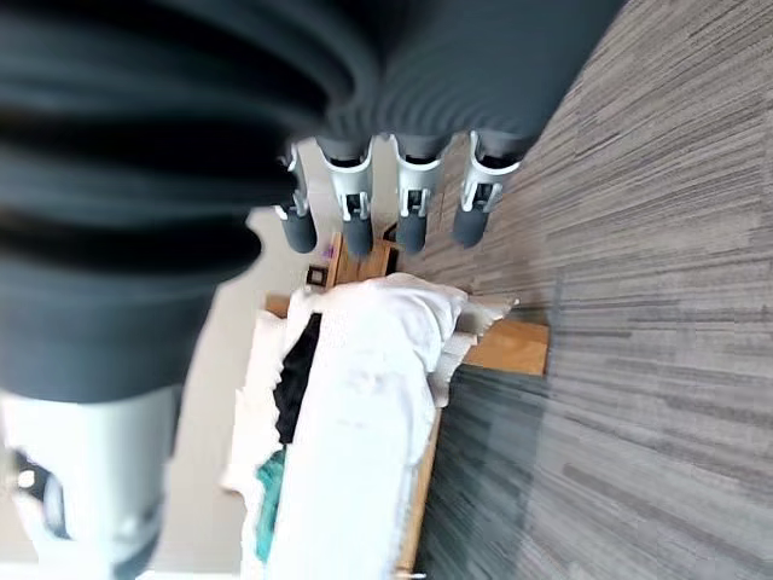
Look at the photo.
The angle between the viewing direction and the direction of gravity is 71 degrees.
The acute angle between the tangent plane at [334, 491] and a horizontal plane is 83 degrees.
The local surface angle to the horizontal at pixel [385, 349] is 73 degrees.
